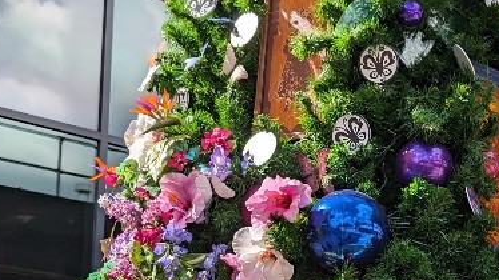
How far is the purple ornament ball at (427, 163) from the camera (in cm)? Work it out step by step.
Opposite edges: (395, 163), (452, 164)
Physical size: about 16.0 cm
Apparent size = sqrt((452 - 395)^2 + (164 - 163)^2) = 57 px
Focal length: about 1010 px
Depth = focal length * physical size / apparent size = 1010 * 16.0 / 57 = 283.5 cm
